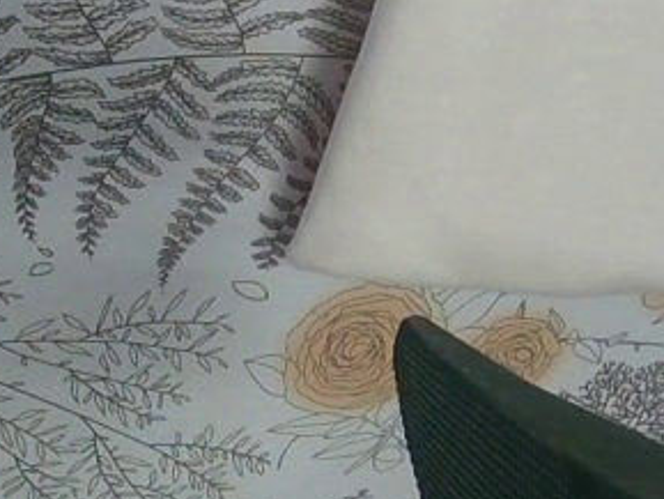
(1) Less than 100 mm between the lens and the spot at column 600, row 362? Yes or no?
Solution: no
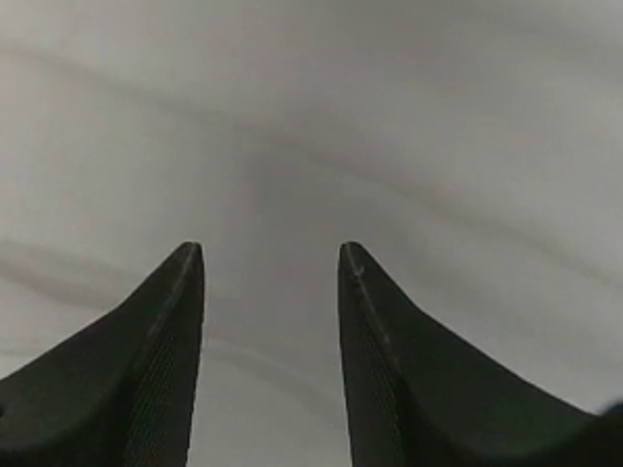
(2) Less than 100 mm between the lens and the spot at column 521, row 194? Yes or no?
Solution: no
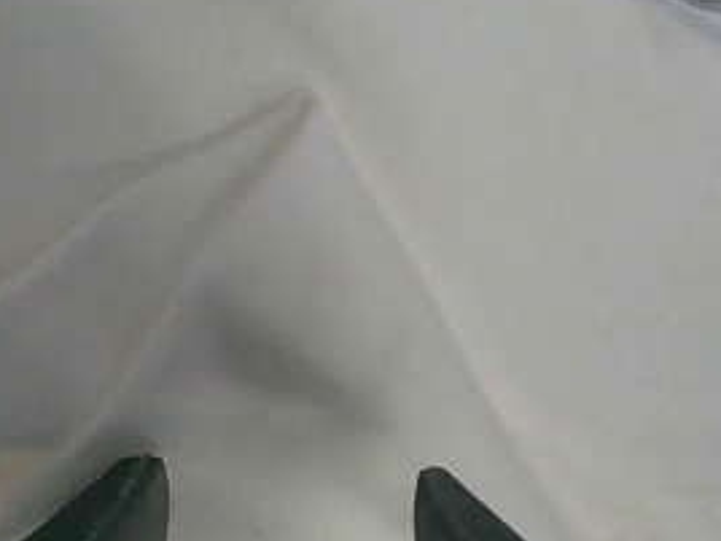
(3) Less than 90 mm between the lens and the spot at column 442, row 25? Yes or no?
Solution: no
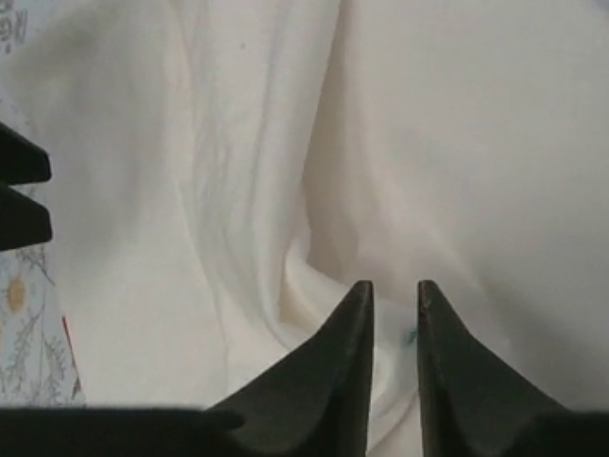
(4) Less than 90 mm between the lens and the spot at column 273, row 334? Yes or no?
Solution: no
